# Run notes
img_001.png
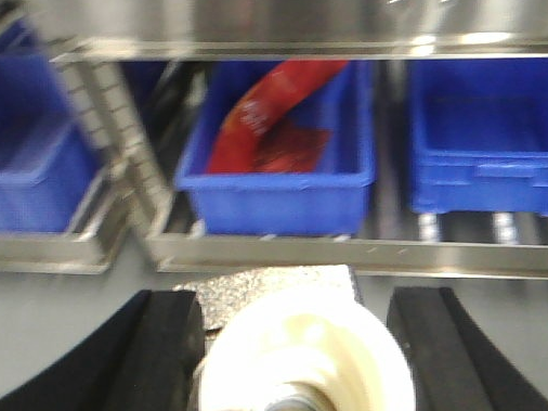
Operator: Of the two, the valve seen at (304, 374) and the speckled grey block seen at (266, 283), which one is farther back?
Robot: the speckled grey block
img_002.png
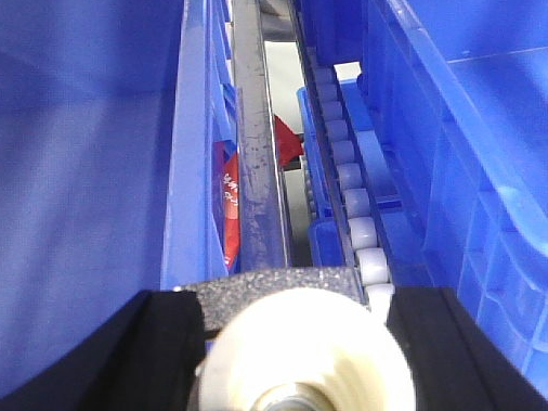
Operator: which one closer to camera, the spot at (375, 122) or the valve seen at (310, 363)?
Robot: the valve seen at (310, 363)
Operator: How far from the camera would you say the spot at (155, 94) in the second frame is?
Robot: about 22.7 inches
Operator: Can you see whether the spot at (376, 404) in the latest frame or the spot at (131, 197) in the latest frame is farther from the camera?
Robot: the spot at (131, 197) in the latest frame
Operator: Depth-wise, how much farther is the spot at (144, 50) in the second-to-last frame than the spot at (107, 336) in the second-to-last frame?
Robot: about 25.7 inches
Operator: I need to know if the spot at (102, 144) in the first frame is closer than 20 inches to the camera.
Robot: no
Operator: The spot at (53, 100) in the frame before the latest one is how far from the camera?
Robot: about 43.0 inches
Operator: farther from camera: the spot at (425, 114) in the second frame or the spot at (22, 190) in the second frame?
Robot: the spot at (22, 190) in the second frame
